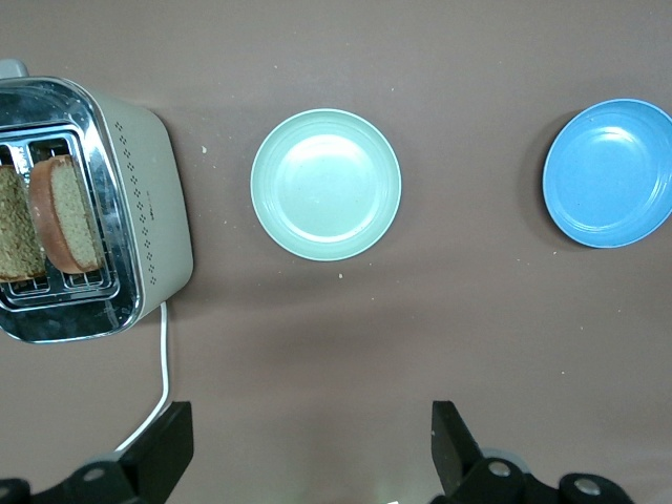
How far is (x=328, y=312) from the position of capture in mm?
592

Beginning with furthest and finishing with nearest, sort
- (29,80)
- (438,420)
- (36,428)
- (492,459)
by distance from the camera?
1. (36,428)
2. (29,80)
3. (438,420)
4. (492,459)

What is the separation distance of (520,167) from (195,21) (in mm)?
469

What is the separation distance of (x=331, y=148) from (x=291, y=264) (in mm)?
168

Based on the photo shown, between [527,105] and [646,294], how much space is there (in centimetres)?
33.6

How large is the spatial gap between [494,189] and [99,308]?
503mm

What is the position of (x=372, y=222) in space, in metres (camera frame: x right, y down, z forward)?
(0.045, -0.047, 0.556)

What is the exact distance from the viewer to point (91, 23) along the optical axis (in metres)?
0.508

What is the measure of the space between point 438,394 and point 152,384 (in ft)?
1.417

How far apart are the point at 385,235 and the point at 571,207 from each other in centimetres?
26.3

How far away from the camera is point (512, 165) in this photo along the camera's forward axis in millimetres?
559

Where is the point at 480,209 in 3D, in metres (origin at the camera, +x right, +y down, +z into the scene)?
(0.198, -0.066, 0.570)

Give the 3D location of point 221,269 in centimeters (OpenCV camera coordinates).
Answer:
(-16.7, 1.8, 57.5)

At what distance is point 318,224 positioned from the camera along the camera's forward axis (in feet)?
1.836

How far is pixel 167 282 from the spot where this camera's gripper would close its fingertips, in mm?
361

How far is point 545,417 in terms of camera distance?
63.7 centimetres

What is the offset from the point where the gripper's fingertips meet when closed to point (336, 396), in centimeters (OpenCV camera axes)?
(0.6, 15.1, 45.4)

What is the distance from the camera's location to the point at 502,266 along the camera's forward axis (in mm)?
587

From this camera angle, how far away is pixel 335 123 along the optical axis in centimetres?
52.7

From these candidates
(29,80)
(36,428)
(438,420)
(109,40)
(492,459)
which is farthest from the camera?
(36,428)

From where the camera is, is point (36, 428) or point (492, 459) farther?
point (36, 428)

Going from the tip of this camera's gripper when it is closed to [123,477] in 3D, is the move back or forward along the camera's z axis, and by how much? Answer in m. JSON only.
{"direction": "back", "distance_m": 0.061}

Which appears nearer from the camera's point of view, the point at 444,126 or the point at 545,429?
the point at 444,126

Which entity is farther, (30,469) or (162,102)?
(30,469)

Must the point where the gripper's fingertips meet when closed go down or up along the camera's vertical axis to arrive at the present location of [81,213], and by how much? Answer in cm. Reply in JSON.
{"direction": "up", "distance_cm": 10.1}

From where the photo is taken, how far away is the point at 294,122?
0.520 metres

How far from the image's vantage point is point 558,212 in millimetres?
560
